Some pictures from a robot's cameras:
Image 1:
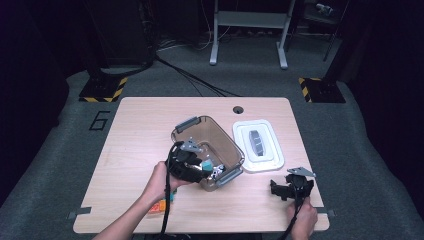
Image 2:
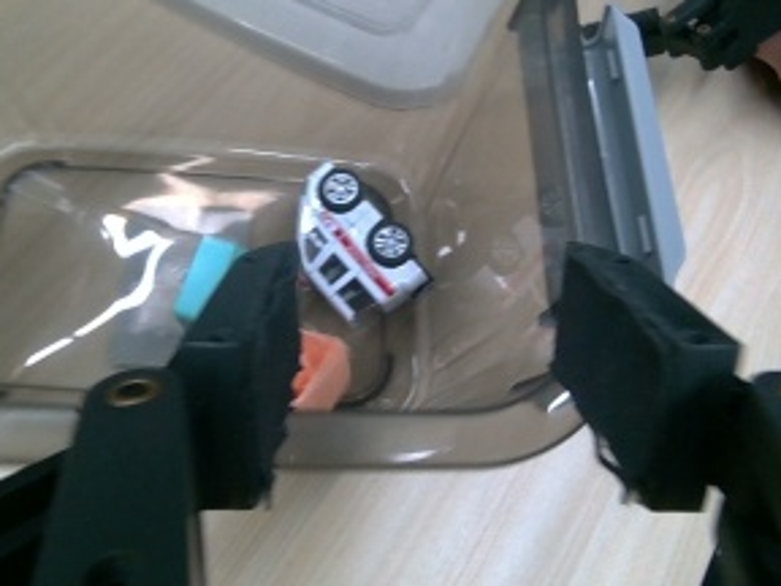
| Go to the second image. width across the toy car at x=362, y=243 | 0.038 m |
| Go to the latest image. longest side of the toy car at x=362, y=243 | 0.057 m |
